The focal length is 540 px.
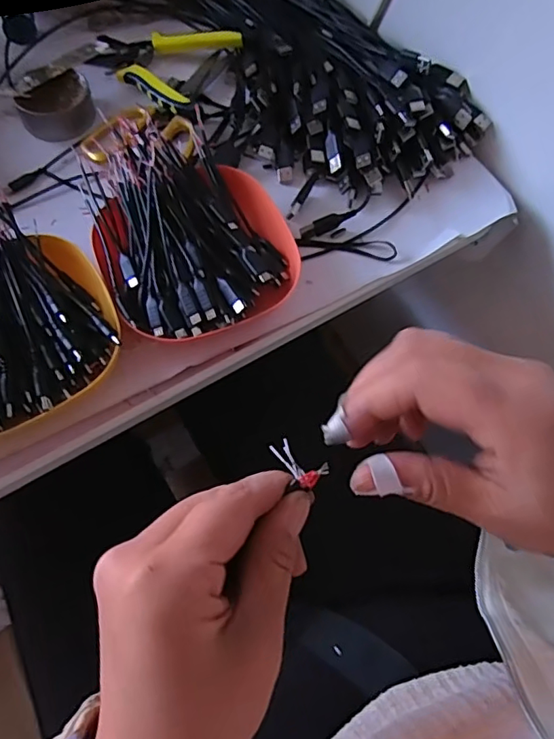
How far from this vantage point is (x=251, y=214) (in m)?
0.416

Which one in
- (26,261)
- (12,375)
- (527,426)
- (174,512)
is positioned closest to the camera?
(527,426)

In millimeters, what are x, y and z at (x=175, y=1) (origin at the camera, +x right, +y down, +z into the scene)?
(-100, -362, 534)

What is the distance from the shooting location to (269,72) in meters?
0.480

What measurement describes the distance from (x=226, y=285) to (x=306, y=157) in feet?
0.536

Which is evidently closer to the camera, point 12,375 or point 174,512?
point 174,512

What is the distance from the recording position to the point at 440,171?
46.0 cm

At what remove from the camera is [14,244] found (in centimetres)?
38.2

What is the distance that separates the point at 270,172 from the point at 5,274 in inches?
9.09

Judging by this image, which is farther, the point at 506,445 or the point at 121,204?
the point at 121,204

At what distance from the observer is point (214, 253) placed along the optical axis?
38.1 cm

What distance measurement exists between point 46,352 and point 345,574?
268mm

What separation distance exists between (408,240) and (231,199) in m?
0.145

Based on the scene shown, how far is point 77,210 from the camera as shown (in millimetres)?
441

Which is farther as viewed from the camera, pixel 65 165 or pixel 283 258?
pixel 65 165

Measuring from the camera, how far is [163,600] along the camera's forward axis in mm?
171

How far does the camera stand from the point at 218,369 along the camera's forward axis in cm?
39.1

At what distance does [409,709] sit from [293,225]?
341mm

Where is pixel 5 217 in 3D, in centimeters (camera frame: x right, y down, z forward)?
(-19.3, -10.8, 38.5)

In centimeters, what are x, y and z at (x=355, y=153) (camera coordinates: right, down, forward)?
(6.5, -17.9, 44.9)

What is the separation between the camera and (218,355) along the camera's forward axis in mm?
391

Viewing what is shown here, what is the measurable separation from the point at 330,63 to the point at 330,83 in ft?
0.091

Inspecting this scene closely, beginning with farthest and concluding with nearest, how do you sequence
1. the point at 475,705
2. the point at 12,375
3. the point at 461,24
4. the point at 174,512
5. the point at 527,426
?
1. the point at 461,24
2. the point at 12,375
3. the point at 475,705
4. the point at 174,512
5. the point at 527,426
